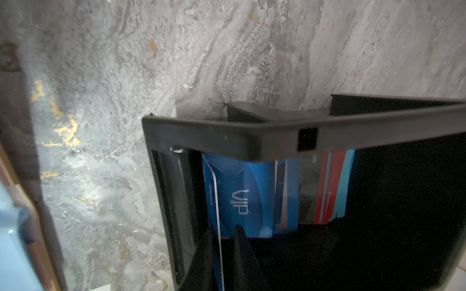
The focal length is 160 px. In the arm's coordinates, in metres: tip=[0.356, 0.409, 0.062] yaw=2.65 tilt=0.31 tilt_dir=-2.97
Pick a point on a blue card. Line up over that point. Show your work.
Blue card: pixel (239, 201)
Where the gripper would land: (207, 191)
Error right in the image ≈ 0.021 m
Error up in the image ≈ 0.000 m
Image right, in the arm's axes = (cos(yaw), sin(yaw)) = (cos(2.65), sin(2.65)) = (-0.882, 0.472)
Image up, in the arm's axes = (-sin(yaw), cos(yaw)) = (-0.472, -0.882)
Move = error right × image right + error up × image up = 0.021 × (-0.882, 0.472) + 0.000 × (-0.472, -0.882) = (-0.019, 0.010) m
New position = tip + move = (0.356, 0.409) + (-0.019, 0.010) = (0.337, 0.419) m
Length of the move = √((-0.019)² + 0.010²) = 0.021 m
Lined up to begin with (within 0.02 m)? 0.021 ≥ 0.02, so no
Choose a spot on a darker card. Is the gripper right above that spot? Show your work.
Darker card: pixel (311, 176)
Where the gripper would land: (207, 191)
Error right in the image ≈ 0.080 m
Error up in the image ≈ 0.014 m
Image right, in the arm's axes = (cos(yaw), sin(yaw)) = (cos(2.65), sin(2.65)) = (-0.882, 0.472)
Image up, in the arm's axes = (-sin(yaw), cos(yaw)) = (-0.472, -0.882)
Move = error right × image right + error up × image up = 0.080 × (-0.882, 0.472) + 0.014 × (-0.472, -0.882) = (-0.077, 0.025) m
New position = tip + move = (0.356, 0.409) + (-0.077, 0.025) = (0.279, 0.434) m
Length of the move = √((-0.077)² + 0.025²) = 0.081 m
Lined up (within 0.02 m)? 0.081 ≥ 0.02, so no
